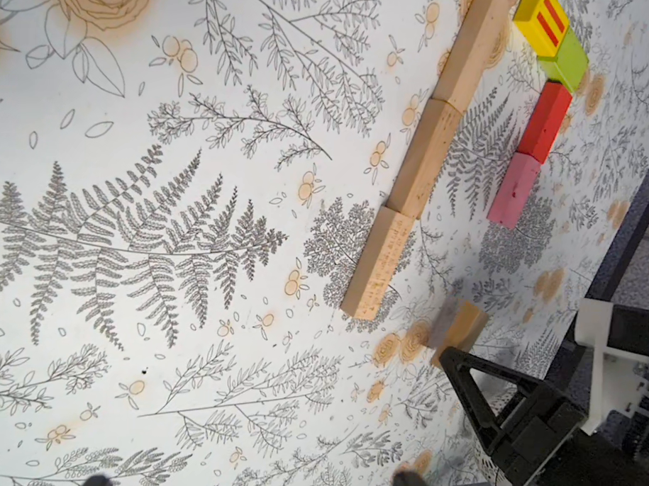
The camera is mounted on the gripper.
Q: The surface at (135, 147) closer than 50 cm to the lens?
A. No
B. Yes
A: B. Yes
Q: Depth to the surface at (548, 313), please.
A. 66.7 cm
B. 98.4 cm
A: A. 66.7 cm
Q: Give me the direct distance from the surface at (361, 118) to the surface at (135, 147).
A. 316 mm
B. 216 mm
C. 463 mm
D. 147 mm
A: D. 147 mm
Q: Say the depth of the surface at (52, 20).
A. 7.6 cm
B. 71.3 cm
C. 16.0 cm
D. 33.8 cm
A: C. 16.0 cm
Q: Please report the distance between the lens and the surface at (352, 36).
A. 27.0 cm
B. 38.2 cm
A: A. 27.0 cm
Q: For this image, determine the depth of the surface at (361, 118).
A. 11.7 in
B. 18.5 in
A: A. 11.7 in
